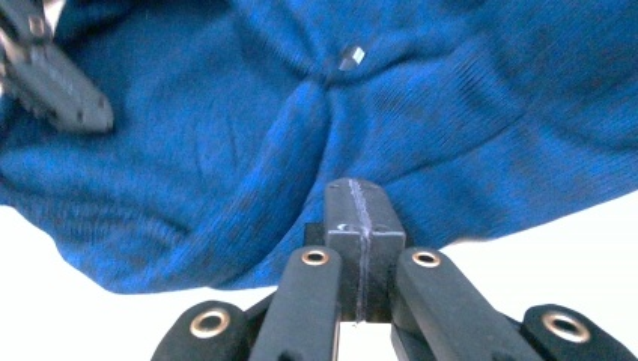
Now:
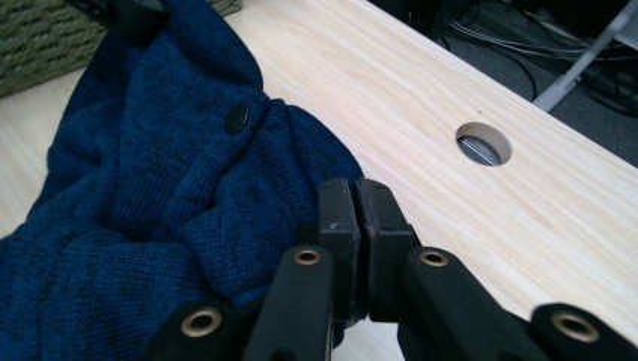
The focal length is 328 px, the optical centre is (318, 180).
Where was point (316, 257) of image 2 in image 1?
on the gripper
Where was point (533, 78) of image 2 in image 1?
out of view
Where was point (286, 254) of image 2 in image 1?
on the gripper
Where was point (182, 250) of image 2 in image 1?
moved
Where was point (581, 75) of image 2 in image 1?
out of view
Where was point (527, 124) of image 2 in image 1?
out of view
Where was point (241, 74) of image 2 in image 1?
out of view
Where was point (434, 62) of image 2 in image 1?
out of view
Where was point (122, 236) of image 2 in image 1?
moved
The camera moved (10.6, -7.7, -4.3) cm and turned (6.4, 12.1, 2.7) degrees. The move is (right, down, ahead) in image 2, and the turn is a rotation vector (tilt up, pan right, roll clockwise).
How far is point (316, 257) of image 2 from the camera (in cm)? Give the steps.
In image 1: it moves with the camera, so can't triangulate
Depth ≈ 6.7 cm
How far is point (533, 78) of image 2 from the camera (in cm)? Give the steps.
In image 1: out of view, so can't triangulate
Depth ≈ 142.7 cm
